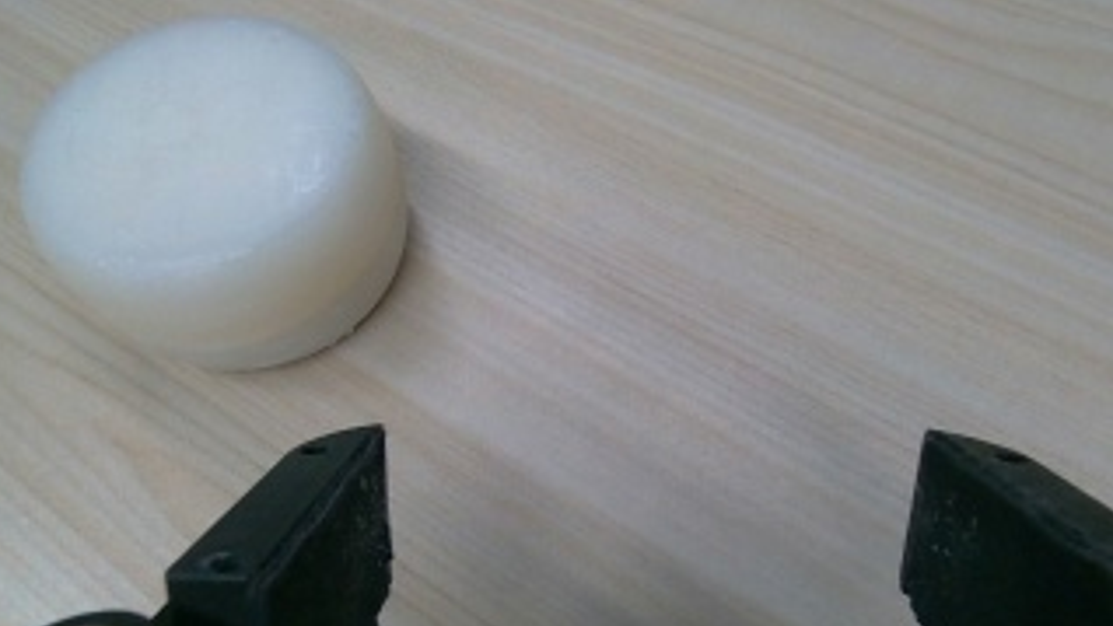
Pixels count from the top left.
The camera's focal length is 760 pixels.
**Question:** For my lab report, what is the width of the white soap @ <215, 211>, in centimeters?
**Answer:** 6.3 cm

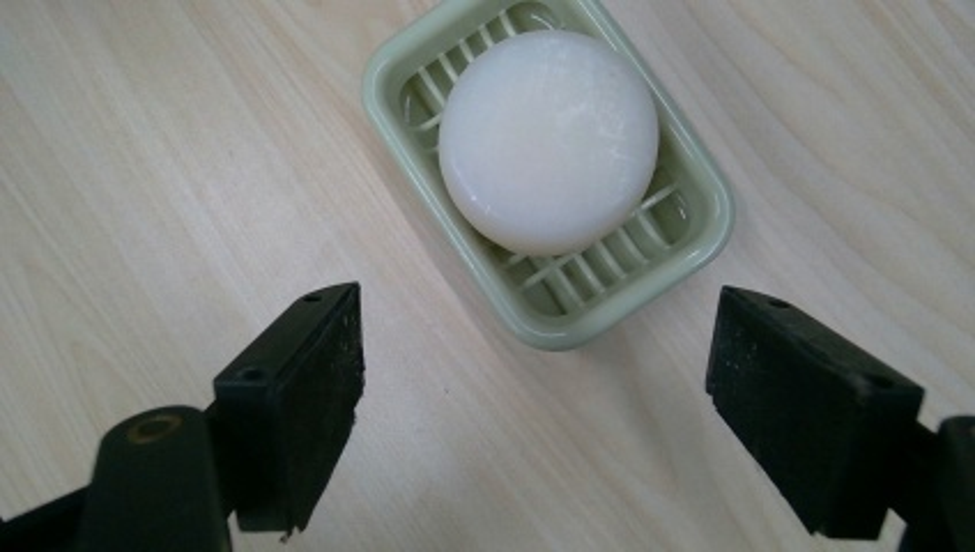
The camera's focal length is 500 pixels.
**Question:** For my lab report, what is the width of the smooth white rounded soap @ <550, 134>, in centimeters?
**Answer:** 6.3 cm

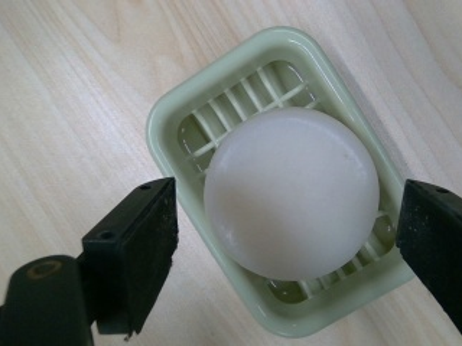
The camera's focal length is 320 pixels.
**Question:** For my lab report, what is the width of the pale green soap dish @ <275, 74>, in centimeters?
**Answer:** 8.6 cm

